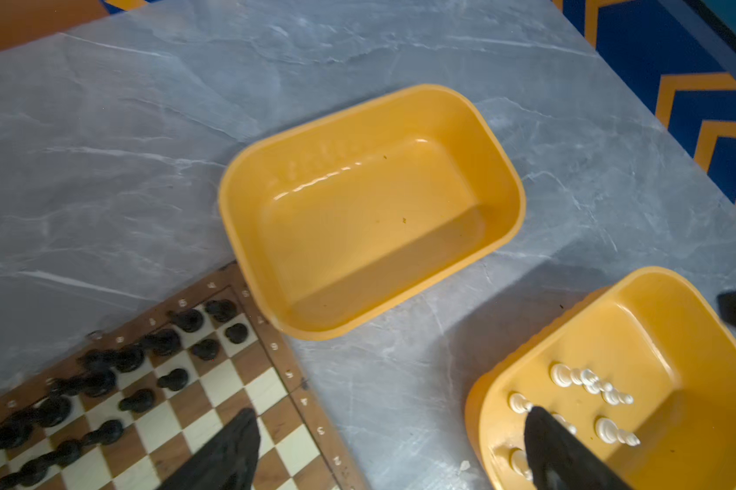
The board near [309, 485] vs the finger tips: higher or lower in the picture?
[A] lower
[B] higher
[A] lower
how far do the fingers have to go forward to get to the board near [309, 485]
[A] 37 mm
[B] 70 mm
[B] 70 mm
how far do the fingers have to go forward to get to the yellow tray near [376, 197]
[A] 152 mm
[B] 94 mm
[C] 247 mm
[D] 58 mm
[C] 247 mm
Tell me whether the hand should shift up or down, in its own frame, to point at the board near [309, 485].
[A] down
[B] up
[A] down
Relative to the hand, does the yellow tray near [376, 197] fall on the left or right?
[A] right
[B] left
[B] left
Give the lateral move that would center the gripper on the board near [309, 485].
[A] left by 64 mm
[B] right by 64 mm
[A] left by 64 mm
